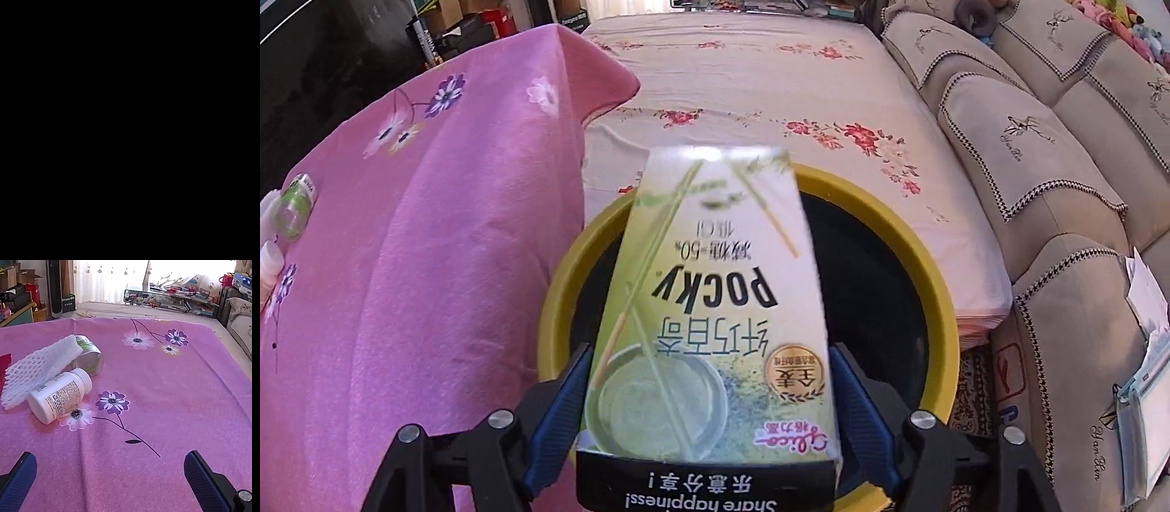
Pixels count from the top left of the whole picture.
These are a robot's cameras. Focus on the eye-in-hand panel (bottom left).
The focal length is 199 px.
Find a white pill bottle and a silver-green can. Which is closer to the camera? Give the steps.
White pill bottle: at (60, 396), depth ≈ 23.7 cm
Silver-green can: at (90, 357), depth ≈ 30.2 cm
Comparison: 23.7 < 30.2
Closer to the camera: white pill bottle
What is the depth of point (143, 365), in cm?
35.7
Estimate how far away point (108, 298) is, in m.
2.56
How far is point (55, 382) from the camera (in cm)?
24.5
